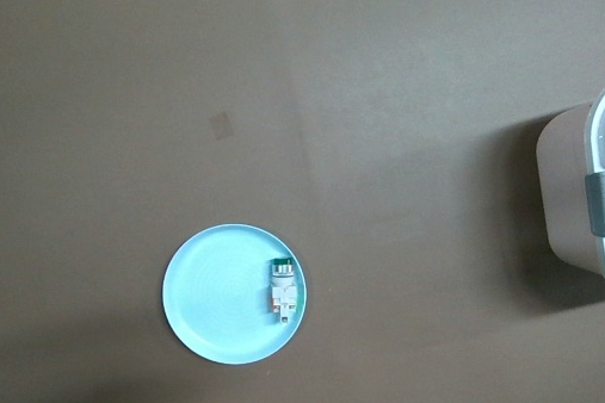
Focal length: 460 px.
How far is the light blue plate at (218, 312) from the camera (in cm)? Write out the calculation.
True span ~ 18.6 cm
Edges: (184, 243), (285, 343)
Span in the image = sqrt((285 - 184)**2 + (343 - 243)**2) = 142 px
Depth = focal length * true span / span in the image = 460 * 18.6 / 142 = 60.3 cm
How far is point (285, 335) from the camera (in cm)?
61.1
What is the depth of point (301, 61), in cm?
56.7
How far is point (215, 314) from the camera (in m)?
0.616
